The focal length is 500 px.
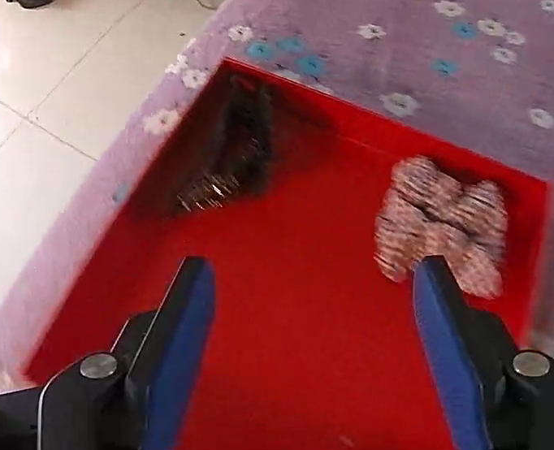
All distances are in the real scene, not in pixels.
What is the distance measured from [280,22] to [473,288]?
26.0 centimetres

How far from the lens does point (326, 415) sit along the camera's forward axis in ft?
0.85

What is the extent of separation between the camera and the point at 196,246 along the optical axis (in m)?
0.30

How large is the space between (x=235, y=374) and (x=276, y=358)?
0.080ft

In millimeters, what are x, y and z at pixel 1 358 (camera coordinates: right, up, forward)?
(-169, -88, 267)

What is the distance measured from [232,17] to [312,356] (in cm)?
27.6

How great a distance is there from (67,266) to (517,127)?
33.4cm

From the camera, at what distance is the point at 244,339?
0.910ft

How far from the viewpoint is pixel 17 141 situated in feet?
4.22

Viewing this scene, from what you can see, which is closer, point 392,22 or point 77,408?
point 77,408

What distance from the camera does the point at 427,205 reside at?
0.29 metres

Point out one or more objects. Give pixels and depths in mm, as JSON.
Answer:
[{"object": "plaid scrunchie", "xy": [442, 227], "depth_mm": 276}, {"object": "red tray", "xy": [320, 393], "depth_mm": 265}]

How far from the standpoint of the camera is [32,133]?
129.6 centimetres

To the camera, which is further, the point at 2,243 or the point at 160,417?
the point at 2,243

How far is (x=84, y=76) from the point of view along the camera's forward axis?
4.519 feet

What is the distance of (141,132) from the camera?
1.116 ft

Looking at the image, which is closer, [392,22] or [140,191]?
[140,191]

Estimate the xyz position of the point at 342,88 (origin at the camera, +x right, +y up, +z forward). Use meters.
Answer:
(0.049, 0.102, 0.362)
